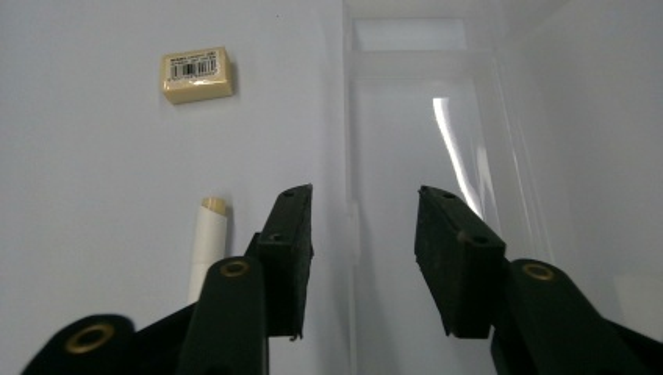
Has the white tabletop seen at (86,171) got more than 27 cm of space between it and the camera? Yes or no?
No.
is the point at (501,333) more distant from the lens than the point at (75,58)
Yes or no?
No.
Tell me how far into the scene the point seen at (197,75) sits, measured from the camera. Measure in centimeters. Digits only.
16.7
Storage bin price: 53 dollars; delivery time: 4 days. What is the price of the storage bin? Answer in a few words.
53 dollars
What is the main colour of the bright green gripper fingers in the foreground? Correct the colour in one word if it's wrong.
Black
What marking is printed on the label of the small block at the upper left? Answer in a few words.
A black-and-white barcode
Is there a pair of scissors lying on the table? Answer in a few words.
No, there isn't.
